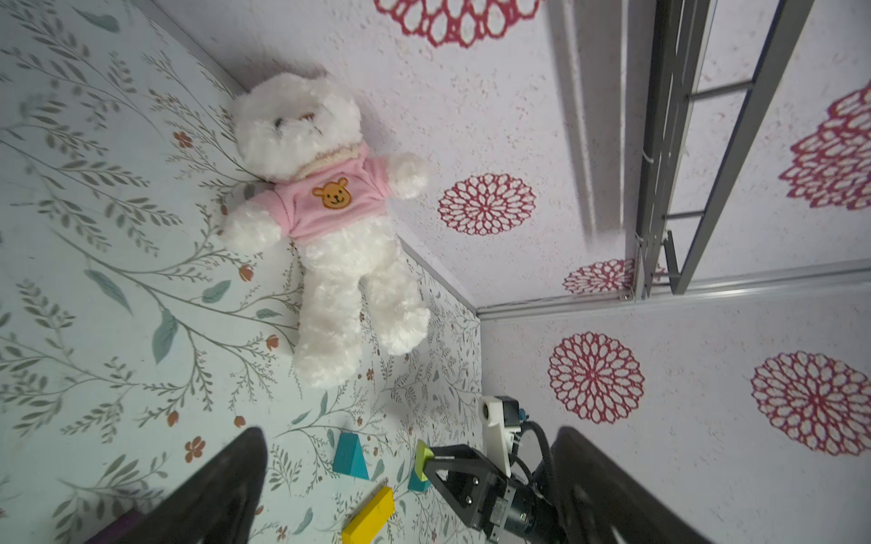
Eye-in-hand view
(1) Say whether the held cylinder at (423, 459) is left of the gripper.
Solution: no
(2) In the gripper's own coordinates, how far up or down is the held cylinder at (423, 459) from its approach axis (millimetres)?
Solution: down: 288
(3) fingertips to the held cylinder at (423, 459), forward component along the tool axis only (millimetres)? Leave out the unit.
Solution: 180
